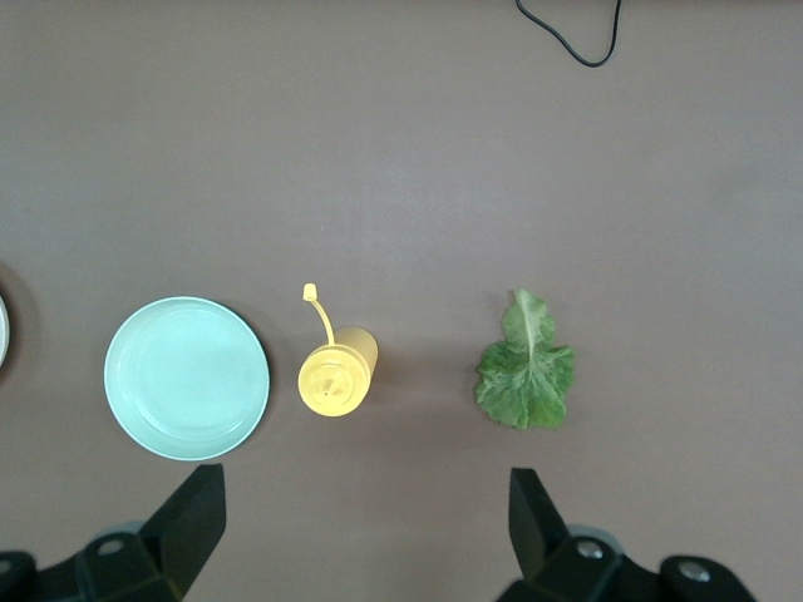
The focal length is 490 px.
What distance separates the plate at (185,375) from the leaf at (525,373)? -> Best guess: 16.3 inches.
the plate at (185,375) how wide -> That'd be about 7.8 inches.
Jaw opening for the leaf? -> Somewhere near 4.3 inches.
